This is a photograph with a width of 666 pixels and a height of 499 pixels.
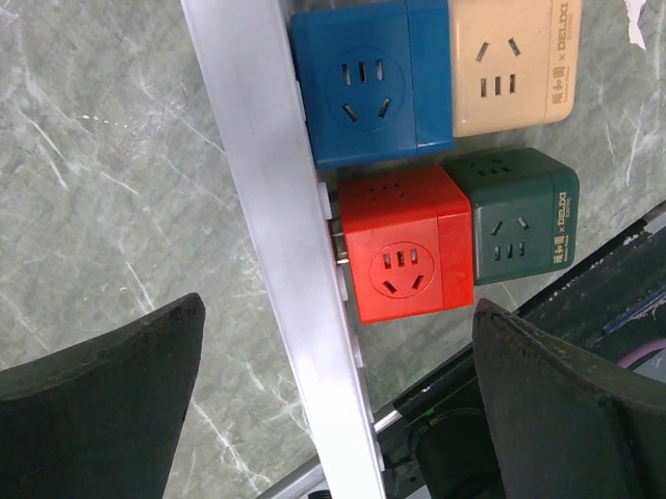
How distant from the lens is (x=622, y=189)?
0.28m

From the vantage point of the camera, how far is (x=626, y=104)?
25.9cm

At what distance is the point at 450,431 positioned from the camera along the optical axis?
0.32 metres

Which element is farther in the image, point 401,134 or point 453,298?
point 453,298

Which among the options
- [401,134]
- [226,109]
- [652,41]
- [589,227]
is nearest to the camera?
[226,109]

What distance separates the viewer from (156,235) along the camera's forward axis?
0.26 metres

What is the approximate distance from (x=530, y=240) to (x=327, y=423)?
13.7cm

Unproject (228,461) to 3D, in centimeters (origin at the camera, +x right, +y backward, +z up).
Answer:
(-7.8, -33.9, -15.9)

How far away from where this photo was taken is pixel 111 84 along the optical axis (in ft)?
0.72

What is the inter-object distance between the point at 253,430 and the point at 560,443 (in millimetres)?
284

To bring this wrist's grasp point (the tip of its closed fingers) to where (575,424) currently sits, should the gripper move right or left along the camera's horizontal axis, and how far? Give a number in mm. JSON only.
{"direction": "right", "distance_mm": 41}

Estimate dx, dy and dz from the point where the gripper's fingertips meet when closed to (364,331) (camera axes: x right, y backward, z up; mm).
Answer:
(20, -155, -37)

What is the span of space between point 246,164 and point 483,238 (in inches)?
4.76

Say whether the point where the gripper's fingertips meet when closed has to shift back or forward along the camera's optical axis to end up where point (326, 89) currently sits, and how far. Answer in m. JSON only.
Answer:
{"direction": "forward", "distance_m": 0.024}

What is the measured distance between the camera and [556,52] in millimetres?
181

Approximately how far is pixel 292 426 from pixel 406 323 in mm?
116

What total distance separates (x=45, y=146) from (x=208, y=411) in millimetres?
193

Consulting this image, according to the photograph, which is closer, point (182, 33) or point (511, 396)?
point (511, 396)

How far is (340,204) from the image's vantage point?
0.22m

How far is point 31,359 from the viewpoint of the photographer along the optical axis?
0.28 m

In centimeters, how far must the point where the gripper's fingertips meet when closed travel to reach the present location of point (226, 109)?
7.7

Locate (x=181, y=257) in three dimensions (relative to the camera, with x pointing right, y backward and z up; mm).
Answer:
(-87, -263, -5)

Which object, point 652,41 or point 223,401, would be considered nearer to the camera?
point 652,41

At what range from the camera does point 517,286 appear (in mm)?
307

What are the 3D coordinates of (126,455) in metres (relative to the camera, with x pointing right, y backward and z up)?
(-0.045, -0.100, -0.046)

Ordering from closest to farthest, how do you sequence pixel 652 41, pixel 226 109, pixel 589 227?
1. pixel 226 109
2. pixel 652 41
3. pixel 589 227

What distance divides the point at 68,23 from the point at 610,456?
0.25 m
